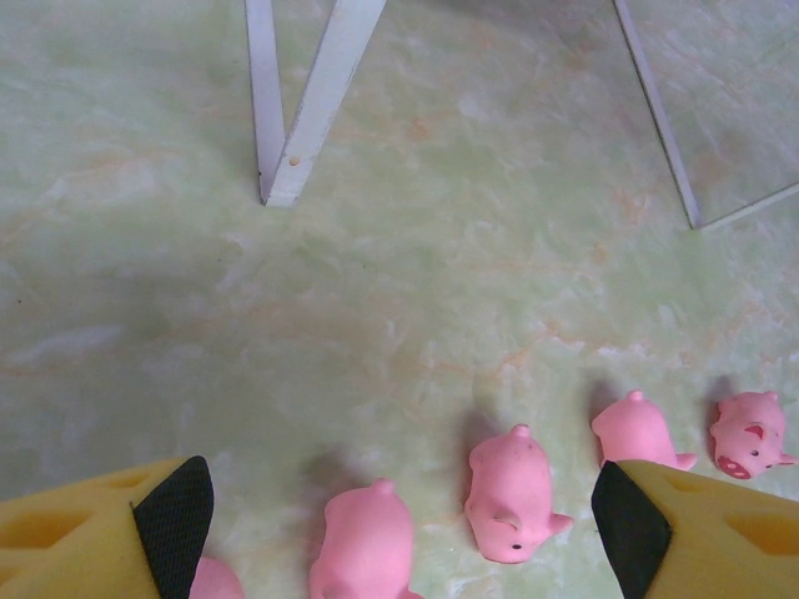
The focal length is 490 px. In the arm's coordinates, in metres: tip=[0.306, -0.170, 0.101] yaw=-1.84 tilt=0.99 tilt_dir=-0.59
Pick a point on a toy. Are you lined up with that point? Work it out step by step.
Toy: at (508, 504)
Spot straight below the gripper: (293, 475)
Error right in the picture ~ 0.072 m
Error up in the picture ~ -0.008 m
Picture right, in the arm's axes = (cos(yaw), sin(yaw)) = (cos(-1.84), sin(-1.84)) = (-0.266, -0.964)
Picture up, in the arm's axes = (-sin(yaw), cos(yaw)) = (0.964, -0.266)
Move = error right * picture right + error up * picture up = 0.072 * (-0.266, -0.964) + (-0.008) * (0.964, -0.266) = (-0.027, -0.067) m
Target = tip + move = (0.306, -0.170) + (-0.027, -0.067) = (0.279, -0.237) m
Distance to move = sqrt((-0.027)**2 + (-0.067)**2) = 0.072 m
Lined up (within 0.02 m)? 0.072 >= 0.02, so no
